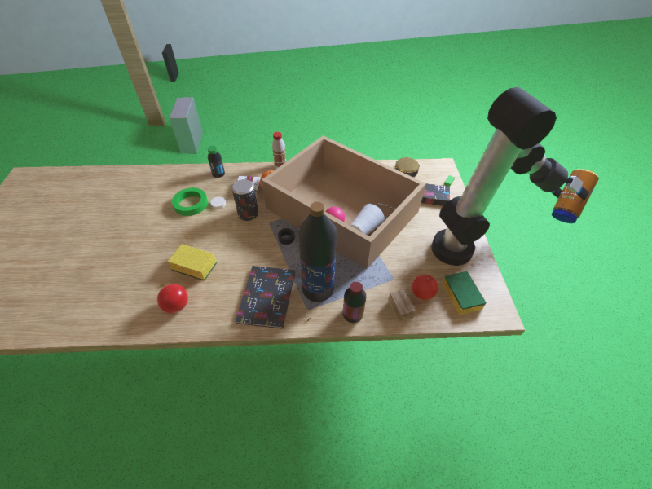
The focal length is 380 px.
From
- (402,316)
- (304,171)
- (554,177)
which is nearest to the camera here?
(402,316)

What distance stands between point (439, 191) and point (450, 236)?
0.26 m

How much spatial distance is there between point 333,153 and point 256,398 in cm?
102.8

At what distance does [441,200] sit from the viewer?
1.25m

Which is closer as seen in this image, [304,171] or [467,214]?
[467,214]

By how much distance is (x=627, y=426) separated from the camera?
1513mm

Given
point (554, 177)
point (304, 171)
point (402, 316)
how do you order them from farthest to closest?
point (304, 171), point (554, 177), point (402, 316)

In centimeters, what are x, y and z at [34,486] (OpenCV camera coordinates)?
(-103.9, 86.4, 136.3)

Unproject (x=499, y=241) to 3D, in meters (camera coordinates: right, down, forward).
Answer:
(0.968, -0.016, 2.136)

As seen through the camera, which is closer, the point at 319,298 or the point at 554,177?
the point at 319,298

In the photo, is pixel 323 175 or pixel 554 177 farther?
pixel 323 175

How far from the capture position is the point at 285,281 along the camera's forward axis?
105.3 centimetres

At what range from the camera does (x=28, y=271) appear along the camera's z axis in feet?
3.54

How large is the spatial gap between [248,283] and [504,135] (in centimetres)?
72.5

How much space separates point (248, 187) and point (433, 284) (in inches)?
23.54

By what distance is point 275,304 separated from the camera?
1.01 m

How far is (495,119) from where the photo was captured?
2.738 ft

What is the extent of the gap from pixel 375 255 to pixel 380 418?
79.2 cm

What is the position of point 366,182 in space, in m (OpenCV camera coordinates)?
(0.137, -0.210, 1.303)

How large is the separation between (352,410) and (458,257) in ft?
2.71

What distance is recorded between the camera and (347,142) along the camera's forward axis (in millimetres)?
2733

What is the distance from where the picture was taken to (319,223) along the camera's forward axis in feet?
2.72

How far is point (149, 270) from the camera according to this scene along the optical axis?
1086mm
